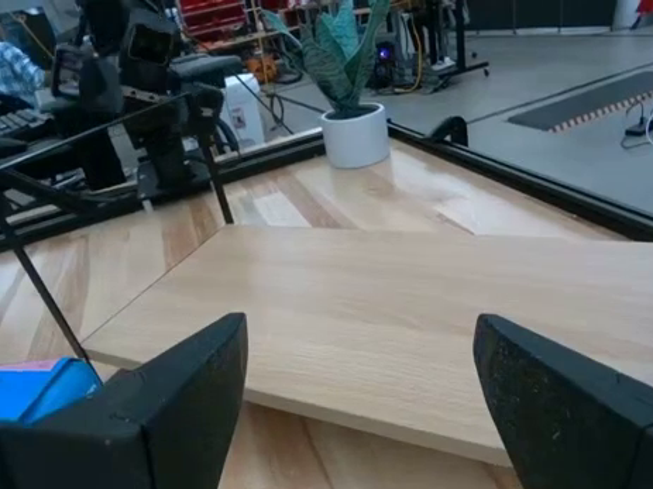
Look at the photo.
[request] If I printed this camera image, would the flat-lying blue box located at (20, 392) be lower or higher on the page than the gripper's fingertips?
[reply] Lower
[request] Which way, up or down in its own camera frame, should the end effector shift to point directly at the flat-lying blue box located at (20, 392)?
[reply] Down
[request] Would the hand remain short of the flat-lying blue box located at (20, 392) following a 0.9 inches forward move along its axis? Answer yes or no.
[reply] Yes
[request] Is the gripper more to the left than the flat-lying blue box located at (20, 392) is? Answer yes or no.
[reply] No
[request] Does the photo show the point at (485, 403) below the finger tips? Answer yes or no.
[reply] Yes
